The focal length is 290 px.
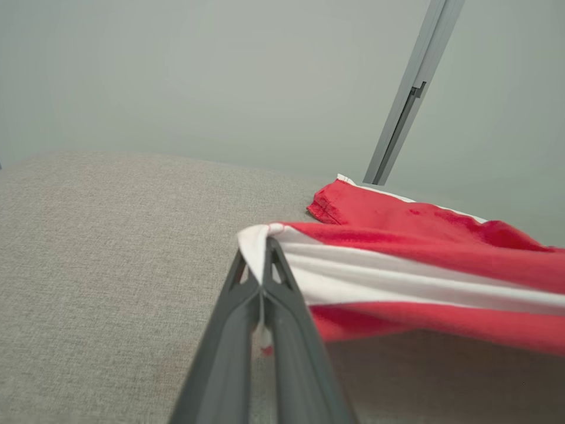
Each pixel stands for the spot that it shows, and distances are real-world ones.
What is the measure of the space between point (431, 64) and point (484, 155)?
0.918 ft

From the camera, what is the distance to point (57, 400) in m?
0.138

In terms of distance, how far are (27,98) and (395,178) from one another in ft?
2.982

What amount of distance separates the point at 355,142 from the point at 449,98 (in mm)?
228

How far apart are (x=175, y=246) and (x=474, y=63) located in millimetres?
737

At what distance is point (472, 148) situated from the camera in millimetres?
743

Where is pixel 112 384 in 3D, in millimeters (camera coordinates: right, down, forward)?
(-95, 96, 149)

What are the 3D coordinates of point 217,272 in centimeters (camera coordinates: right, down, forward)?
(-5.2, 4.9, 23.0)

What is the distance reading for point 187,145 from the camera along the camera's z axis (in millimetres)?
690

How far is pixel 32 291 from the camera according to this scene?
0.187 metres

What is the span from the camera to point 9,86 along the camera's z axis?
59.7 cm

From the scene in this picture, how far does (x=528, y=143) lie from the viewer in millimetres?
737

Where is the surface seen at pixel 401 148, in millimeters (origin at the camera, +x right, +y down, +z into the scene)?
(296, -158, 743)

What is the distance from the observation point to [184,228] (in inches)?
10.63

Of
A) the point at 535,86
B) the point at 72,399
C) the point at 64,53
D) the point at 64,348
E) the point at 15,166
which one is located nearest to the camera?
the point at 72,399

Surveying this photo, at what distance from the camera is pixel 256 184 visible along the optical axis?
383mm

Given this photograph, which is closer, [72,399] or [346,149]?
[72,399]

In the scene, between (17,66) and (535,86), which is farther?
(535,86)

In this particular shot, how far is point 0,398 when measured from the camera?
133mm

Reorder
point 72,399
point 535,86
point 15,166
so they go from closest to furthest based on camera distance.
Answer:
point 72,399
point 15,166
point 535,86

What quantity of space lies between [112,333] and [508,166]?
36.73 inches

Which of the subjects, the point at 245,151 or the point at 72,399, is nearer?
the point at 72,399

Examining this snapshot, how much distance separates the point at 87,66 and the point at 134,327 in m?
0.644
